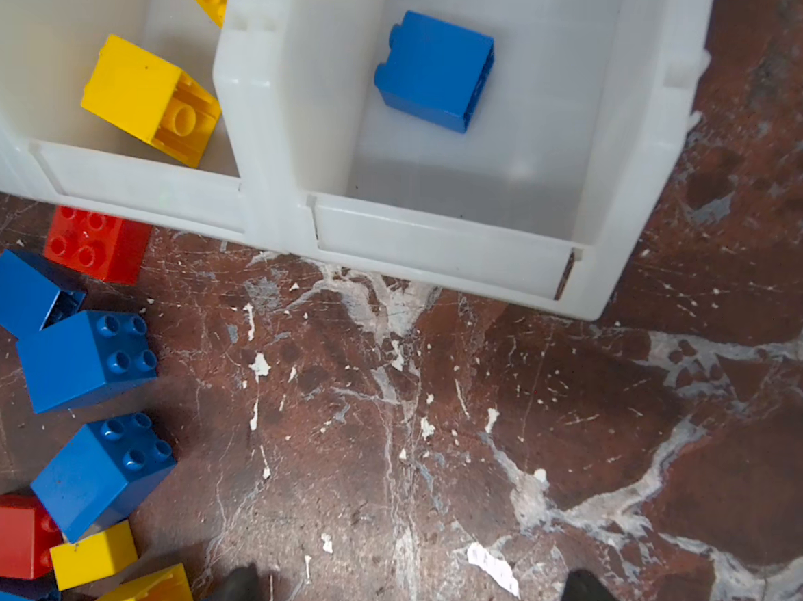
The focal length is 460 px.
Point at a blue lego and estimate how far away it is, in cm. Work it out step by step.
Position in the image: (434, 70)
Edge pixels: (389, 52), (482, 88)
Span in the image = sqrt((482 - 389)^2 + (88 - 52)^2) = 100 px
True span ≈ 4.0 cm
Depth = focal length * true span / span in the image = 460 * 4.0 / 100 = 18.4 cm
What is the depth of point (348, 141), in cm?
19.5
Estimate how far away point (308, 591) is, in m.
0.211
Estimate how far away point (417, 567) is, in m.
0.202
